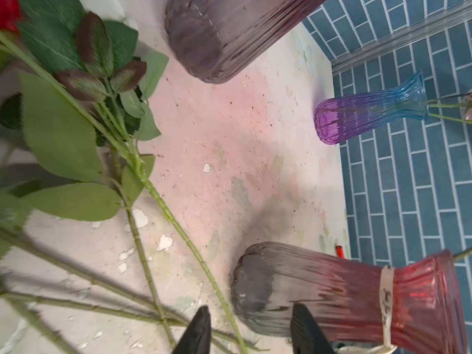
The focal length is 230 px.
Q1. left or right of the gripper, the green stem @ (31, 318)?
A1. Left

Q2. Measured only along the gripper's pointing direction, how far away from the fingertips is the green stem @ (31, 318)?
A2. Around 39 millimeters

